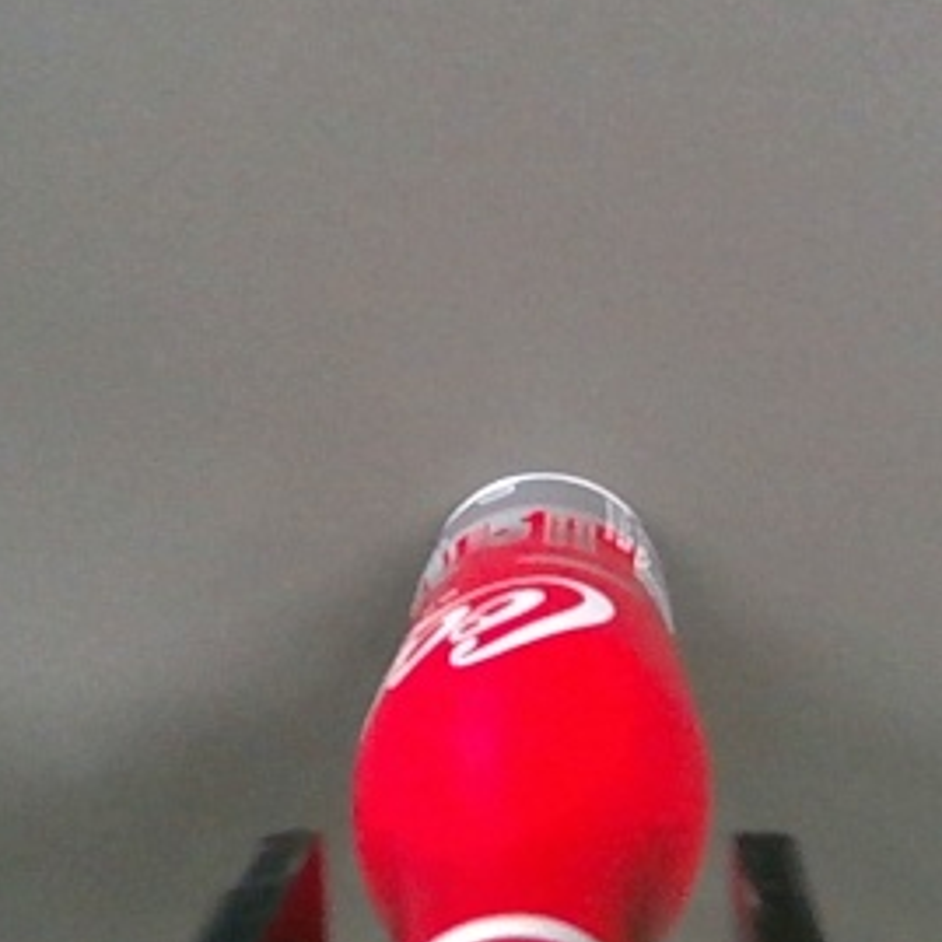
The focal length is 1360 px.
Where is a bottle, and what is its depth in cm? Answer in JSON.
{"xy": [534, 765], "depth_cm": 15.9}
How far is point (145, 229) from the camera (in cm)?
27.9
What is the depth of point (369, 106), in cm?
27.6
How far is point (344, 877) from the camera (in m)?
0.31
